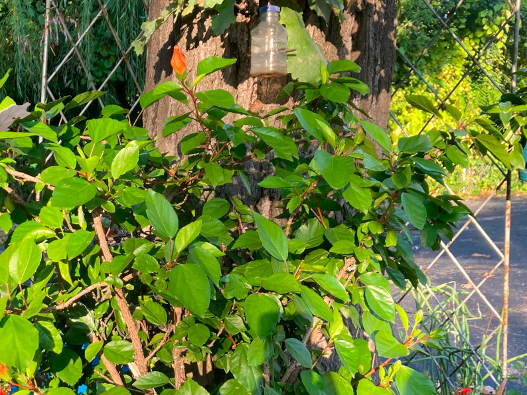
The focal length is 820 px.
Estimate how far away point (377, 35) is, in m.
1.69
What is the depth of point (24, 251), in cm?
108.6
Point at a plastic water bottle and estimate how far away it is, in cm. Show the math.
Pixel: (269, 44)
Edges: (269, 6), (269, 76)
Size in pixels = 76 − 6 = 70 px
Physical size ≈ 12.6 cm
Depth = focal length × physical size / size in pixels = 820 × 12.6 / 70 = 147.6 cm
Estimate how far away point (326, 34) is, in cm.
161.0
